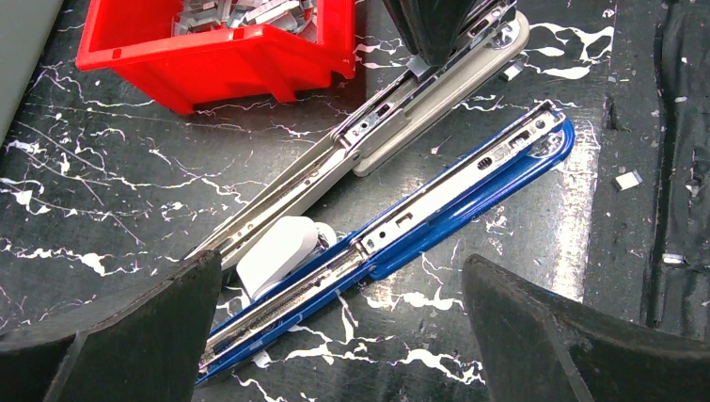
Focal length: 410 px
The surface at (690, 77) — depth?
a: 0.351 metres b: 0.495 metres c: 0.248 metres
c
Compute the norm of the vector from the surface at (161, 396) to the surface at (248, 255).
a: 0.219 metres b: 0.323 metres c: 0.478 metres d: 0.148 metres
d
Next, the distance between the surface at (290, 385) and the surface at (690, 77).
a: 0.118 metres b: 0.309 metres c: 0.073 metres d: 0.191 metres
b
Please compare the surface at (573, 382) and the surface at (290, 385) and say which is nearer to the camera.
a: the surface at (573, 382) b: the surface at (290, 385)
a
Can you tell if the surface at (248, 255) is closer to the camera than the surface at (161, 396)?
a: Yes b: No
b
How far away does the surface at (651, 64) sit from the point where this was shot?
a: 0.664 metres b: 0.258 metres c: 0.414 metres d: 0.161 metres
b
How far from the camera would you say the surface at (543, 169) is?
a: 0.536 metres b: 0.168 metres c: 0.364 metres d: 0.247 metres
d
